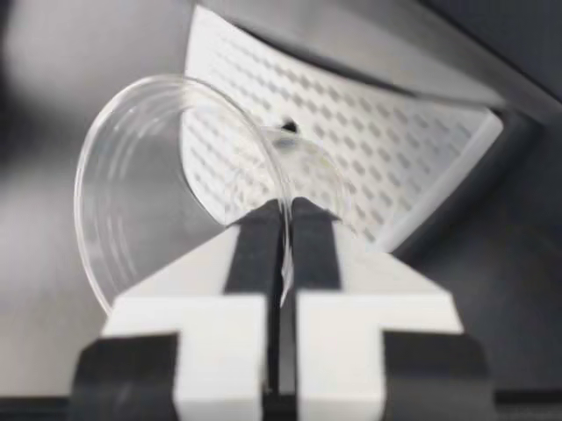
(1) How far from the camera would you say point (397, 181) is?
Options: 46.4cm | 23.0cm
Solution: 23.0cm
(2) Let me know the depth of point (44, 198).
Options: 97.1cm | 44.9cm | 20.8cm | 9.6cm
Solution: 44.9cm
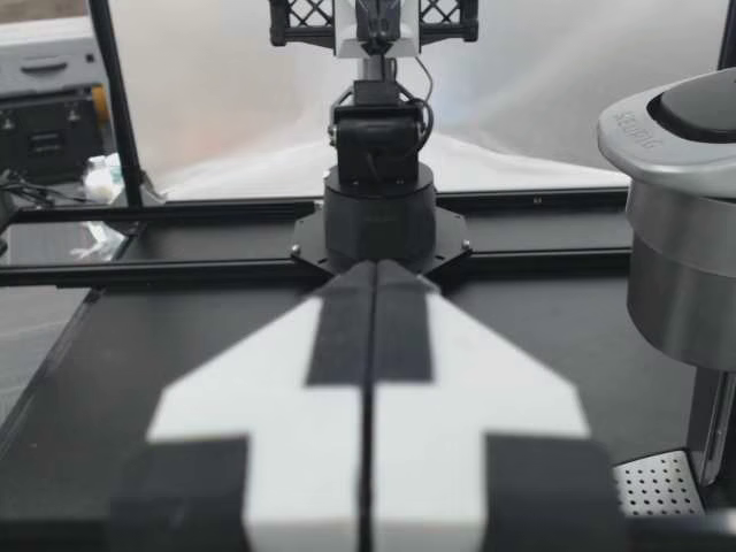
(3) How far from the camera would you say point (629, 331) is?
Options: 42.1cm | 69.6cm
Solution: 69.6cm
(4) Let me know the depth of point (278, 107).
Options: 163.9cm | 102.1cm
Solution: 102.1cm
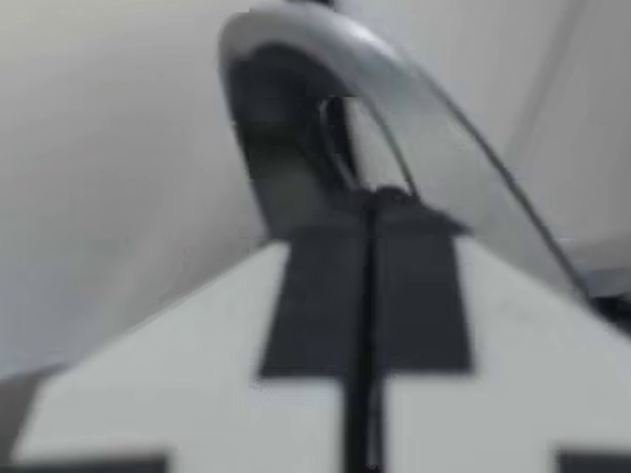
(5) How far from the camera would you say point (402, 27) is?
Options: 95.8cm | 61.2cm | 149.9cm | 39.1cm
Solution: 61.2cm
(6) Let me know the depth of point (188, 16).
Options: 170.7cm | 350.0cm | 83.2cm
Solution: 83.2cm
